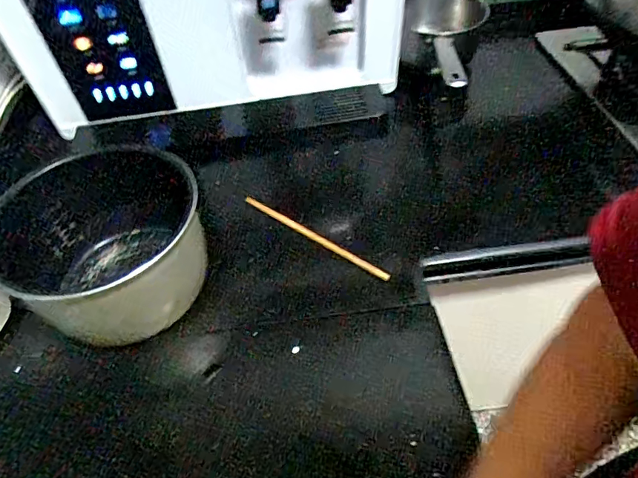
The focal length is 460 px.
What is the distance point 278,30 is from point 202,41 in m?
0.115

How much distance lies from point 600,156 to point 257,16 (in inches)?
23.03

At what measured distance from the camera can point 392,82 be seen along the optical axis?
791mm

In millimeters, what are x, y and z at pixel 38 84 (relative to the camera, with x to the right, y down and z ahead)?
(-415, -228, 682)

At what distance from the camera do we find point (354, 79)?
30.46 inches

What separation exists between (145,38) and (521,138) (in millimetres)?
619

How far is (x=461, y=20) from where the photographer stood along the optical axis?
3.110 feet

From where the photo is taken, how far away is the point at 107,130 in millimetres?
755

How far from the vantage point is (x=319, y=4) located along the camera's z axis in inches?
25.33

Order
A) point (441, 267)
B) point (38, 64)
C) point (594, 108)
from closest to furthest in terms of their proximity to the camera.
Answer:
point (441, 267) → point (38, 64) → point (594, 108)

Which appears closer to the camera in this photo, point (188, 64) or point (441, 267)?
point (441, 267)

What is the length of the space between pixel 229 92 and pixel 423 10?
0.439 metres

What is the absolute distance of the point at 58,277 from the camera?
0.572 meters

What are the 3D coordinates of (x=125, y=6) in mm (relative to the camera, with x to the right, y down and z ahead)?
(-265, -318, 632)

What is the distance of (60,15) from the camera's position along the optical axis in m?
0.626

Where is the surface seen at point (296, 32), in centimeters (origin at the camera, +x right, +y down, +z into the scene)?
(-3.4, -30.8, 68.8)

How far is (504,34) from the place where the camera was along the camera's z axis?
34.81 inches

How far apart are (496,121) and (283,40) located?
382mm

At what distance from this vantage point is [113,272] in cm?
59.3

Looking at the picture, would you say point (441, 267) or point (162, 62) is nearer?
point (441, 267)

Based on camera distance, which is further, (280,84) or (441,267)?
(280,84)

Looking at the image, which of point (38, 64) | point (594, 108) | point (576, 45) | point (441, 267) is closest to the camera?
point (441, 267)

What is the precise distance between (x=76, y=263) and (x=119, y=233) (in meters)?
0.062
